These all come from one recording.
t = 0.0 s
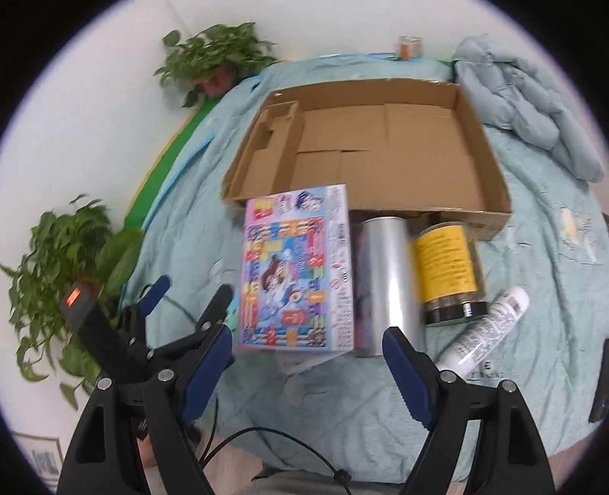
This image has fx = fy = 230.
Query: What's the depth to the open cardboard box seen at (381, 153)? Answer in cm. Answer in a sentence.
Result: It's 38.8 centimeters away.
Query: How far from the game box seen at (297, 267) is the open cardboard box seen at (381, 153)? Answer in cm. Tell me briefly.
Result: Best guess: 29.3 centimeters.
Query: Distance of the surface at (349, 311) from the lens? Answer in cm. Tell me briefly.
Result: 21.6 centimeters or so.
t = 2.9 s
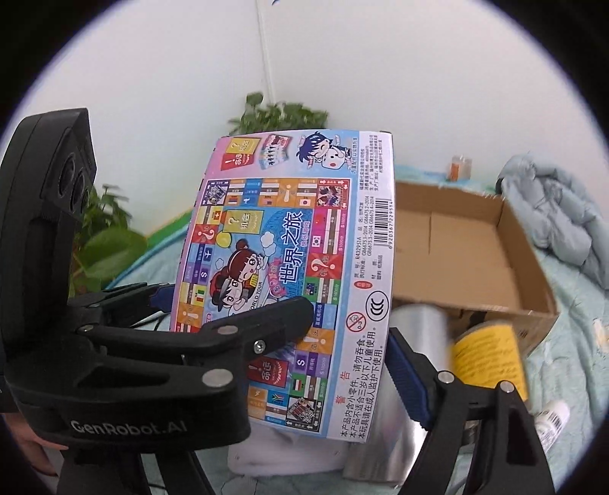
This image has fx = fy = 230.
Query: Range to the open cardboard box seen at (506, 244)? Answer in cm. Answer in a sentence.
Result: I'd say 33.4 centimeters.
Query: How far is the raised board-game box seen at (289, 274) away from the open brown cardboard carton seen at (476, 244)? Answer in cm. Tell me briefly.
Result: Around 43.2 centimeters, point to point.
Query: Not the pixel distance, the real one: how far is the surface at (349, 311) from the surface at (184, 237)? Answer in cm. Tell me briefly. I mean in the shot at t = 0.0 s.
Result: Roughly 40.1 centimeters.
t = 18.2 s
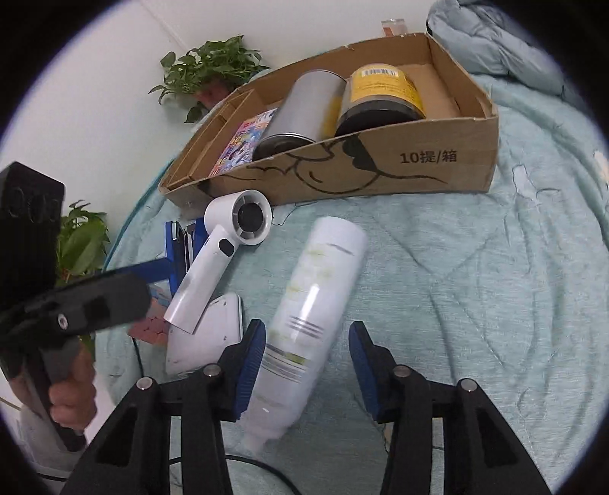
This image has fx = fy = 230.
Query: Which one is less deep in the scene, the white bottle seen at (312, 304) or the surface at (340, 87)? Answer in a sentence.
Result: The nearer one is the white bottle seen at (312, 304).
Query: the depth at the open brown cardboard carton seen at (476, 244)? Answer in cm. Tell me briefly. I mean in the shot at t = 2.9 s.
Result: 37.9 centimeters, roughly.
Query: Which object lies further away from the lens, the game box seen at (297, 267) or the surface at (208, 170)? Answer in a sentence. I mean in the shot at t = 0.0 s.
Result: The surface at (208, 170) lies farther out.
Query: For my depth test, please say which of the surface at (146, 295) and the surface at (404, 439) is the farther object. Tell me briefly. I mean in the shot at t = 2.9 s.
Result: the surface at (146, 295)
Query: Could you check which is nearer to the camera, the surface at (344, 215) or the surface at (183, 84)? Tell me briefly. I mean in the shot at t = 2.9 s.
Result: The surface at (344, 215), by the look of it.
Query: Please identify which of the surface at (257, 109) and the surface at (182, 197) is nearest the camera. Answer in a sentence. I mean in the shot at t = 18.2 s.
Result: The surface at (182, 197) is closest.
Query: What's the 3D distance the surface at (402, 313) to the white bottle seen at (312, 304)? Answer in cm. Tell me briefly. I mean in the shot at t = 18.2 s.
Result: Estimated: 6.3 centimeters.
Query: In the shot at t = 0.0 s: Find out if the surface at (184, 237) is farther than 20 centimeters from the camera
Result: Yes.
